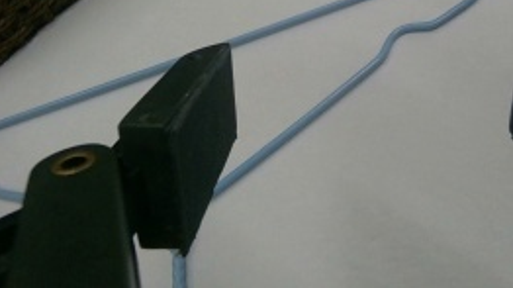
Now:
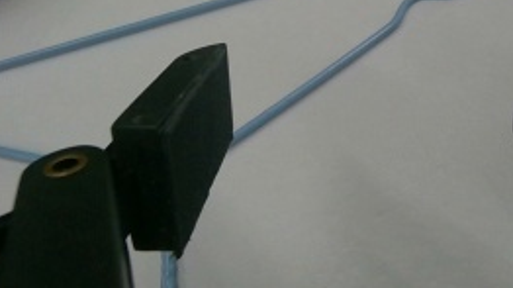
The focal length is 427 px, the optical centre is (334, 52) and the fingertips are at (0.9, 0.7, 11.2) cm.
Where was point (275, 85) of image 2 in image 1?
[273, 121]
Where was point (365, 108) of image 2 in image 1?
[358, 138]
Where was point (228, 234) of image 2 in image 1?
[233, 265]
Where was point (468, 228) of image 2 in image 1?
[458, 247]
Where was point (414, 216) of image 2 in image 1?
[407, 238]
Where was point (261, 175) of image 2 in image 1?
[262, 207]
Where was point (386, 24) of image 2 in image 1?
[374, 58]
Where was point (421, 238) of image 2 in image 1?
[414, 259]
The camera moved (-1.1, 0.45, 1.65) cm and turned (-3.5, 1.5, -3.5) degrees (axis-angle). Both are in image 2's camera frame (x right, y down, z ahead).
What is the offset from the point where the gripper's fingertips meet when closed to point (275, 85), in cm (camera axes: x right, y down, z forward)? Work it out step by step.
Same point in image 1: (273, 121)
Lens distortion: small
With the camera's turn undone = (273, 121) rotated by (3.5, -1.5, 3.5) degrees = (259, 91)
Shift in x = 259 - 275 = -16 px
Pixels from centre = 259 - 334 = -75 px
Depth = (focal length * move right - pixels from centre * move ahead) / shift = (427 * (-1.1) - (-75) * 1.65) / (-16) = (-469.7 - (-123.75)) / (-16) = -345.95 / (-16) = 21.6 cm
Right of the camera = (x - centre x) * depth / focal length = (275 - 334) * 21.6 / 427 = -3.0 cm
Down from the camera = (y - centre y) * depth / focal length = (85 - 52) * 21.6 / 427 = 1.7 cm
From the fingertips = (right, down, depth) - fingertips = (-3.0, 1.7, 21.6) - (0.9, 0.7, 11.2) = (-3.9, 1.0, 10.4) cm
Is that point where the fingertips would close? no
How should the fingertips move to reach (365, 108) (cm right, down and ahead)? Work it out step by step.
Same point in image 1: (358, 138)
Lens distortion: small
With the camera's turn undone = (358, 138) rotated by (3.5, -1.5, 3.5) degrees = (342, 112)
Shift in x = 342 - 365 = -23 px
Pixels from centre = 342 - 334 = 8 px
Depth = (focal length * move right - pixels from centre * move ahead) / shift = (427 * (-1.1) - 8 * 1.65) / (-23) = (-469.7 - 13.2) / (-23) = -482.9 / (-23) = 21.0 cm
Right of the camera = (x - centre x) * depth / focal length = (365 - 334) * 21.0 / 427 = 1.5 cm
Down from the camera = (y - centre y) * depth / focal length = (108 - 52) * 21.0 / 427 = 2.8 cm
From the fingertips = (right, down, depth) - fingertips = (1.5, 2.8, 21.0) - (0.9, 0.7, 11.2) = (0.6, 2.1, 9.8) cm
Is that point where the fingertips would close? no
